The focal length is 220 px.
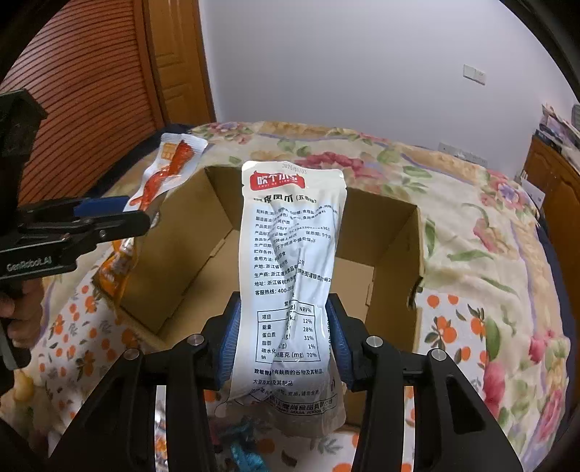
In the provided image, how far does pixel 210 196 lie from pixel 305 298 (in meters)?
0.280

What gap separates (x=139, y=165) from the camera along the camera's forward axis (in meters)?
0.557

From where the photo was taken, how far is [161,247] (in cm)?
26.6

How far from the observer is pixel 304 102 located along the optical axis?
1.375m

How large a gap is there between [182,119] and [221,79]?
472mm

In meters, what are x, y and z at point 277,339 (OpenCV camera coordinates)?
(-0.003, 0.047, 0.098)

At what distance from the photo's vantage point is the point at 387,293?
0.226 metres

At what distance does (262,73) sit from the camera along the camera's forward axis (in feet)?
4.260

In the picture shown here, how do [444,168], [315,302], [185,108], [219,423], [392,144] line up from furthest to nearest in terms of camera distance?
[185,108] > [392,144] > [444,168] > [219,423] > [315,302]

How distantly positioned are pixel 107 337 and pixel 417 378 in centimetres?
38.9

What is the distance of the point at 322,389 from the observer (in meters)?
0.088

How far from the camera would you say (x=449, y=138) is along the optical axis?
1.097m

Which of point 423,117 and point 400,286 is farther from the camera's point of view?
point 423,117

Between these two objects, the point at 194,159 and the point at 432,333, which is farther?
the point at 432,333

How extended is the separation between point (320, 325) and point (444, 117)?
5.342ft

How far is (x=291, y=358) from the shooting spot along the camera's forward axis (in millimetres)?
93

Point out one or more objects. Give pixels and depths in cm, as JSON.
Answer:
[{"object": "white packet", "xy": [290, 276], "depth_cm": 11.0}]

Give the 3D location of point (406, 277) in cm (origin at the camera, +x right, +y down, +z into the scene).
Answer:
(11.7, 3.5, 18.8)
